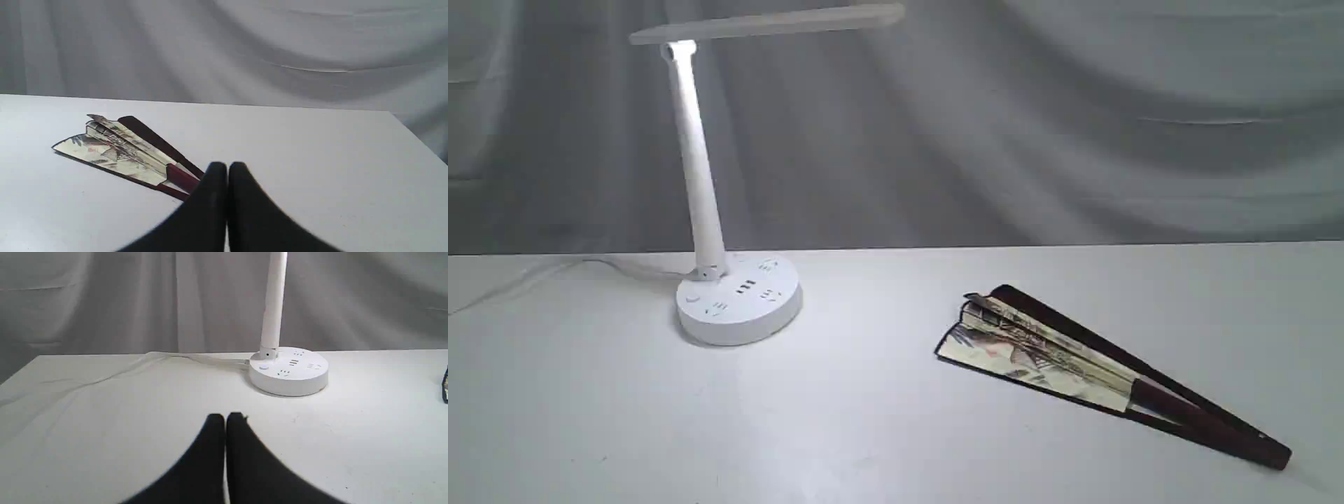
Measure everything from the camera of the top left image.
The fan at (x=118, y=152) lies ahead of the gripper tips, along the gripper axis, by 13.4 inches.
